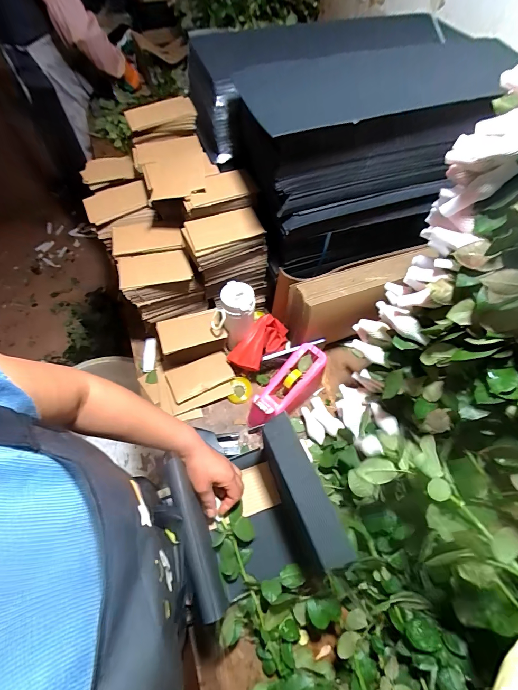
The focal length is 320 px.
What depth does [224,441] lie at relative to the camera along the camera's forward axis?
67.7cm

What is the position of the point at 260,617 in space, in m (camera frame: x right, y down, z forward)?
(0.003, 0.439, 0.519)

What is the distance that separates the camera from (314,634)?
21.18 inches

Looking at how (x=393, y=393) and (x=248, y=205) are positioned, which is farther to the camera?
(x=248, y=205)

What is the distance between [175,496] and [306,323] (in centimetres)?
41.2

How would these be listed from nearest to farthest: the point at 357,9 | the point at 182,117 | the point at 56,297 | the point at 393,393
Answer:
the point at 393,393 < the point at 182,117 < the point at 357,9 < the point at 56,297

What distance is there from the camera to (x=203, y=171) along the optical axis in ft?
2.386

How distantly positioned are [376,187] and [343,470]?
526 millimetres

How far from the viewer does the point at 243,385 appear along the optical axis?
0.755 m

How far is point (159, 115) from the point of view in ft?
2.314

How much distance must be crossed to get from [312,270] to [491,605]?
600mm

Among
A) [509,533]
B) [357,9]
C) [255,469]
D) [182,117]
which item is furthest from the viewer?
[357,9]

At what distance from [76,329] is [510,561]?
1948mm

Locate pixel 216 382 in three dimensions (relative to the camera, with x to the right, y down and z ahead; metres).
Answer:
(-0.098, 0.086, 0.742)

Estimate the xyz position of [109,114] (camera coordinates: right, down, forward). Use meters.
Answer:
(-0.588, -0.903, 1.267)

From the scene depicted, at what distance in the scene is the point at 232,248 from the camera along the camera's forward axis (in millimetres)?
623

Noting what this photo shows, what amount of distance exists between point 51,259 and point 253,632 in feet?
8.219

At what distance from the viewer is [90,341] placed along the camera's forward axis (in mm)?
1773

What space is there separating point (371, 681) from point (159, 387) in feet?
2.094

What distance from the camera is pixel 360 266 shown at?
67.1 centimetres

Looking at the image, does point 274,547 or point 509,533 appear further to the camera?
point 274,547

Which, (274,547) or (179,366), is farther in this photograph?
(179,366)

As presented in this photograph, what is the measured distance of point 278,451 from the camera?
1.633 feet
